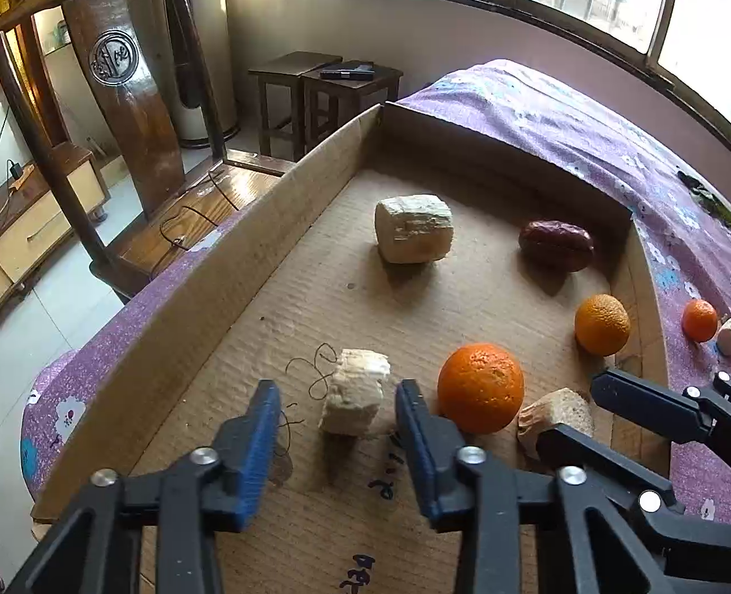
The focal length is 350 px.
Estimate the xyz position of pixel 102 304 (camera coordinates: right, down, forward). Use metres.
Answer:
(-0.948, 0.028, 0.991)

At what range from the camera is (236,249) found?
5.32 inches

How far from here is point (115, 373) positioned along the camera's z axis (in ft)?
0.292

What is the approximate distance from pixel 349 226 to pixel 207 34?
1.701m

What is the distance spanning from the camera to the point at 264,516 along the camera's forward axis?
0.100m

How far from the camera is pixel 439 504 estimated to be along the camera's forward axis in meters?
0.065

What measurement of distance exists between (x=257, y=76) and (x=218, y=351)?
1478mm

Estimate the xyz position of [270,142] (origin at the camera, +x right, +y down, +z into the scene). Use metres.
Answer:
(-0.447, -0.752, 1.513)

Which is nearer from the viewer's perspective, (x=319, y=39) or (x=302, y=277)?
(x=302, y=277)

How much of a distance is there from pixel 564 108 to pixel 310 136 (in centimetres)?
115.3

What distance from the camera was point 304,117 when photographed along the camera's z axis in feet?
4.219

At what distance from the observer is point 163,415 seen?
11.5cm

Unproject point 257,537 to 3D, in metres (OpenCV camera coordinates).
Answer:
(-0.036, 0.085, 0.096)

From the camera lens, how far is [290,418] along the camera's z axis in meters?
0.124

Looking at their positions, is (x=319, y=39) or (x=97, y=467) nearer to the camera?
(x=97, y=467)

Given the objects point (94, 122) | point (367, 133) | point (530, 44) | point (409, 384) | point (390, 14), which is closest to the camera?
point (409, 384)

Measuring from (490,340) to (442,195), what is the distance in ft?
0.354

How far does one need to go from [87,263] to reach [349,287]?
146.1cm

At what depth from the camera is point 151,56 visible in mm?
1132

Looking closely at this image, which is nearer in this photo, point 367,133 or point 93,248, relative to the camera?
point 367,133

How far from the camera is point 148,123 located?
47.0 centimetres

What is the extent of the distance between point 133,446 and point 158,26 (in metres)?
1.810

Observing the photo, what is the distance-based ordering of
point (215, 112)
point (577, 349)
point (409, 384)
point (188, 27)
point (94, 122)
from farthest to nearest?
point (94, 122), point (215, 112), point (188, 27), point (577, 349), point (409, 384)
